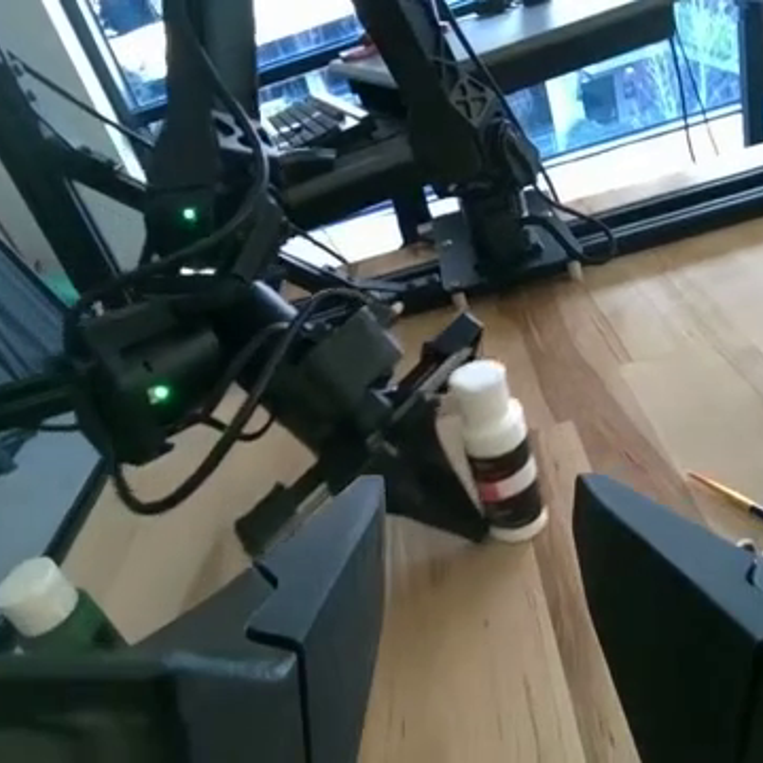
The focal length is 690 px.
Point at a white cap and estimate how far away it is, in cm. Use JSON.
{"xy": [34, 596], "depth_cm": 28.8}
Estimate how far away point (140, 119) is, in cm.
343.8
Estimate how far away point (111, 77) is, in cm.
331.9
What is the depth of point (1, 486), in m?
2.365
